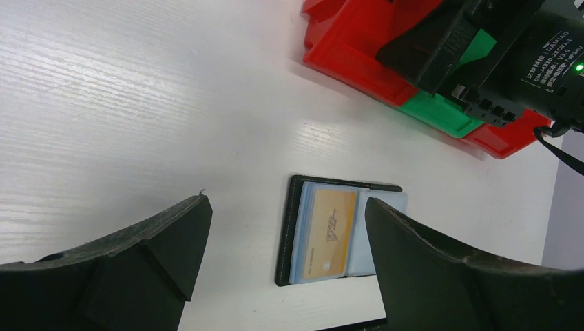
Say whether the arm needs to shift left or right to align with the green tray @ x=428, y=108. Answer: With the gripper as reference, the green tray @ x=428, y=108 sits to the right.
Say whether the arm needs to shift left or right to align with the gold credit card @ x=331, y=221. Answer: With the gripper as reference, the gold credit card @ x=331, y=221 sits to the right.
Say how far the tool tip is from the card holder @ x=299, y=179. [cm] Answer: From the fingertips, the distance to the card holder @ x=299, y=179 comes to 12.4 cm.
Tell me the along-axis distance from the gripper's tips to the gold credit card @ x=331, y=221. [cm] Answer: In the pointing direction, the distance still to close between the jaws and the gold credit card @ x=331, y=221 is 6.5 cm.
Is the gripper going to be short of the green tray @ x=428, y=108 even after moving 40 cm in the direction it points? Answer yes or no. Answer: No.
